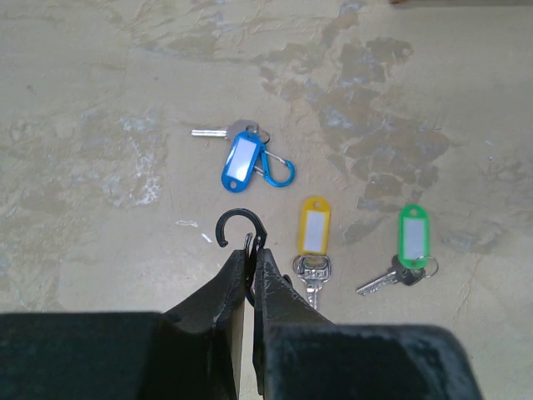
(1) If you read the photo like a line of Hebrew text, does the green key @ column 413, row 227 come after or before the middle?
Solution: Before
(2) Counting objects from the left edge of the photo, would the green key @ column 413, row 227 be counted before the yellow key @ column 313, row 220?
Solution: No
